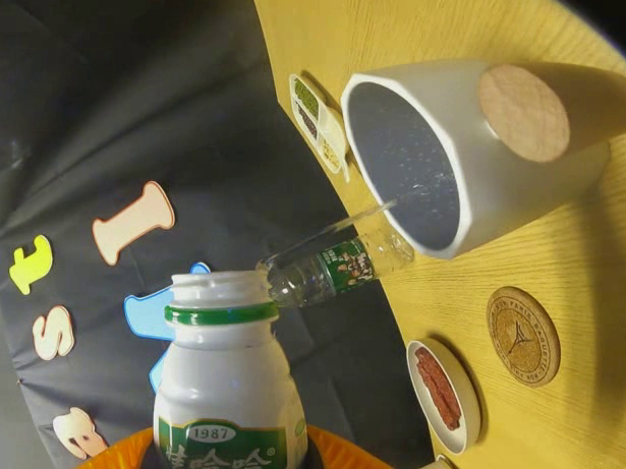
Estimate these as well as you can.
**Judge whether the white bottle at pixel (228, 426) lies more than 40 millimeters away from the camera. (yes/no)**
yes

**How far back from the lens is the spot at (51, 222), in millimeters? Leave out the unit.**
905

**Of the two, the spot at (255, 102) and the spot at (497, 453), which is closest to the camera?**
spot at (497, 453)

